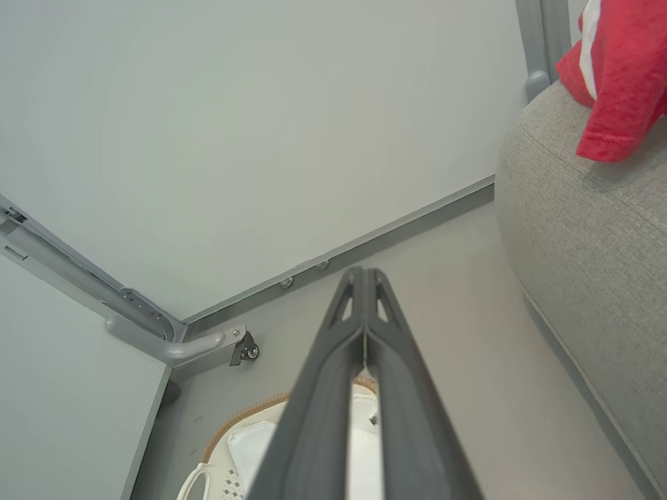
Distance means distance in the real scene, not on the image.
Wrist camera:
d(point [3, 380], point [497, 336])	768 mm
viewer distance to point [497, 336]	521 mm
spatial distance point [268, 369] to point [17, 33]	701 mm
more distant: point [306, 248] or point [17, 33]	point [306, 248]
